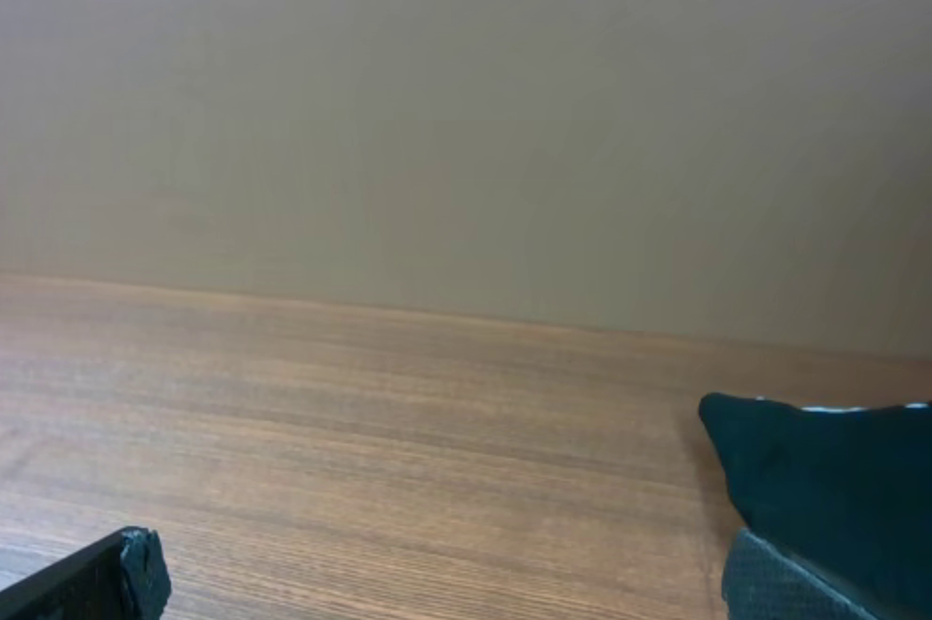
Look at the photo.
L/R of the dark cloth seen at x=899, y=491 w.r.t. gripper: Right.
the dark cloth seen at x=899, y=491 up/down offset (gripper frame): 17cm down.
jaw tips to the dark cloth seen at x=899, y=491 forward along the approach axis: 23cm.
